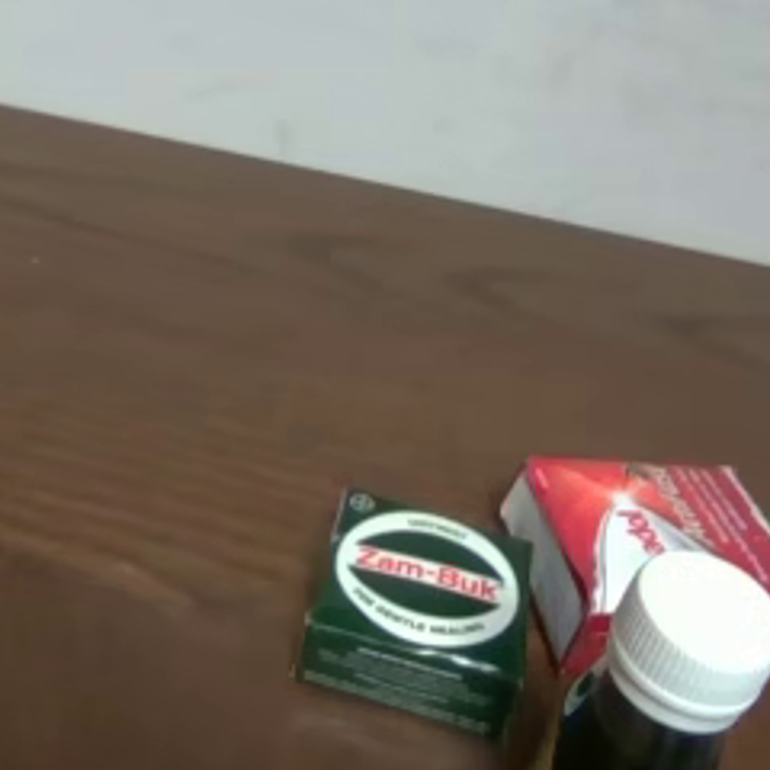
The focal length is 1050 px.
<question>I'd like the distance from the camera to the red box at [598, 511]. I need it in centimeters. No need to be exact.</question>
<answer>Around 34 cm.</answer>
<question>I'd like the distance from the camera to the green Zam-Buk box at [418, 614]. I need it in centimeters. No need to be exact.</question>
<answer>Around 30 cm.</answer>
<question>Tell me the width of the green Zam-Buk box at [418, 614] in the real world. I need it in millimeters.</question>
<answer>Around 59 mm, I'd say.</answer>
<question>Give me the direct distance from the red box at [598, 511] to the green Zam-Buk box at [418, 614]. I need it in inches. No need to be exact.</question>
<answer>Looks like 3 in.</answer>
